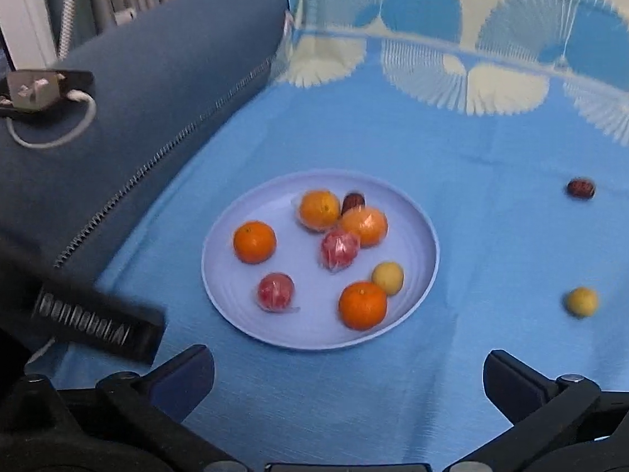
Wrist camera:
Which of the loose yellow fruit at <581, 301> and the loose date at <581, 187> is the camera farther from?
The loose date is the more distant one.
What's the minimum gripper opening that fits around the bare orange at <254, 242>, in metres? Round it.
I'd put it at 0.04 metres.
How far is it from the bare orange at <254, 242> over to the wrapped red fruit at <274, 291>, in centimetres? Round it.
Best guess: 6 centimetres.
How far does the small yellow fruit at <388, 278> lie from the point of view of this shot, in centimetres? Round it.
I'd say 32 centimetres.
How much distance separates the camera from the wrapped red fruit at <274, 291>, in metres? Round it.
Estimated at 0.31 metres.
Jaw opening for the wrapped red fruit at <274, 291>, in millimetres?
30 millimetres
